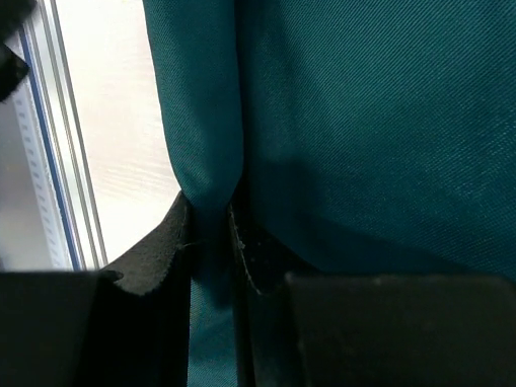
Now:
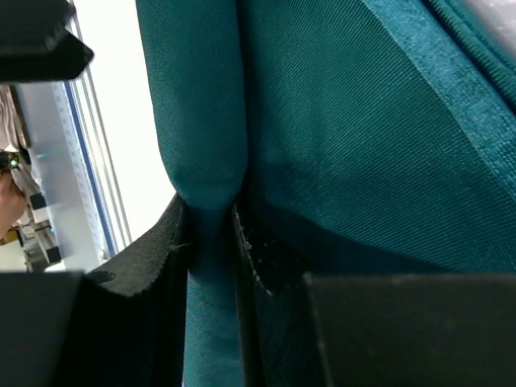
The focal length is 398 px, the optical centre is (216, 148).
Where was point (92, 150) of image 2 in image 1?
[65, 177]
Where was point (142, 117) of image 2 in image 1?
[147, 161]
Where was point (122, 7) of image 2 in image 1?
[134, 43]
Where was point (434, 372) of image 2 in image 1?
on the gripper
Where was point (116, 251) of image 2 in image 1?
hidden
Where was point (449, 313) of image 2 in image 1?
on the gripper
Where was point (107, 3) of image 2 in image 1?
[113, 34]
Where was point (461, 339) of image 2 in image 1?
on the gripper
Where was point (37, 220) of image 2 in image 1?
out of view
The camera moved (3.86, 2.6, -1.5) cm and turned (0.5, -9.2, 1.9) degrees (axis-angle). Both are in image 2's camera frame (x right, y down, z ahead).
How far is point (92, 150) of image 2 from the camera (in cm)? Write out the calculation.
Same point in image 1: (65, 177)
Lens distortion: small
With the camera's turn undone = (65, 177) rotated by (-0.5, 9.2, -1.9) degrees = (135, 183)
Disparity in x = 135 − 92 = 43 px
Pixels from centre = 135 − 216 = -81 px
Depth = (focal length × move right − pixels from centre × move ahead) ÷ disparity = (398 × 3.86 − (-81) × (-1.5)) ÷ 43 = (1536.28 − 121.5) ÷ 43 = 1414.78 ÷ 43 = 32.9 cm
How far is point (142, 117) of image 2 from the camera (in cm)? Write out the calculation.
Same point in image 1: (147, 161)
Lens distortion: small
With the camera's turn undone = (147, 161) rotated by (-0.5, 9.2, -1.9) degrees = (212, 165)
Disparity in x = 212 − 142 = 70 px
Pixels from centre = 212 − 216 = -4 px
Depth = (focal length × move right − pixels from centre × move ahead) ÷ disparity = (398 × 3.86 − (-4) × (-1.5)) ÷ 70 = (1536.28 − 6) ÷ 70 = 1530.28 ÷ 70 = 21.9 cm
